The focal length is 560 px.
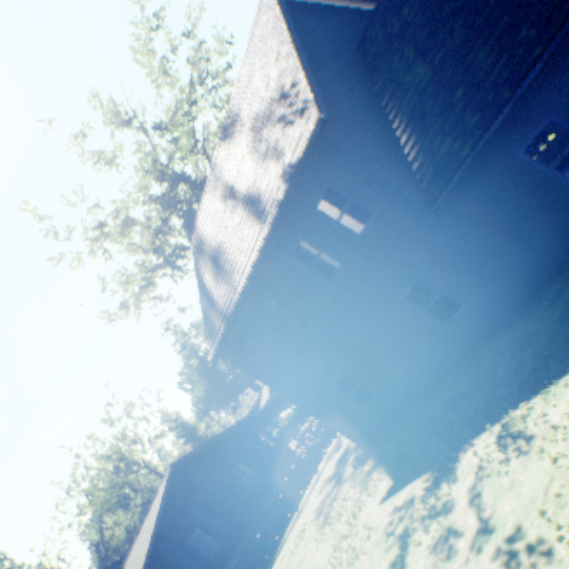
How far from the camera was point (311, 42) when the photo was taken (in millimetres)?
18534

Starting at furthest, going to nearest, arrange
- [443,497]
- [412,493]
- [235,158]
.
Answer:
[235,158] → [412,493] → [443,497]

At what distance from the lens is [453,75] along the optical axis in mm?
14677

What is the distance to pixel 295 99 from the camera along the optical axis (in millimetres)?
16317

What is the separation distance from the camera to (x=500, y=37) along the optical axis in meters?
13.4

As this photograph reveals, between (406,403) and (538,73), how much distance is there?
10.6 m

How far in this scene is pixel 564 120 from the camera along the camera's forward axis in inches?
512

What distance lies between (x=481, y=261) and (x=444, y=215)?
1.55 m

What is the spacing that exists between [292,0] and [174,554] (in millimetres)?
24997

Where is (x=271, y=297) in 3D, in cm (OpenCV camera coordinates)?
(-50, 56, 1926)

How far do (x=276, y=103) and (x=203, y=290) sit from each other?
29.5ft

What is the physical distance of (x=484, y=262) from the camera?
15.4m

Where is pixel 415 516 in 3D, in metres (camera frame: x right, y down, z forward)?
(2.90, 5.16, 11.96)

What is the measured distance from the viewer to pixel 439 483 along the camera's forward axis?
12.0 metres

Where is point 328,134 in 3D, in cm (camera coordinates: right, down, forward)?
(105, -370, 1548)

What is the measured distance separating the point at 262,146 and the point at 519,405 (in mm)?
11241

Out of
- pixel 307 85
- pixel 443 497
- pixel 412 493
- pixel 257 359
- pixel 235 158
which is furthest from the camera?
pixel 257 359

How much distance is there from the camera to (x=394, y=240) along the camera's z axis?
16136mm

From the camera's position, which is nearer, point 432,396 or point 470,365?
point 470,365

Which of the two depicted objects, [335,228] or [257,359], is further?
[257,359]

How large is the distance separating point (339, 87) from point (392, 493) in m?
11.4

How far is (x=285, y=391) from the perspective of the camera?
2173 cm
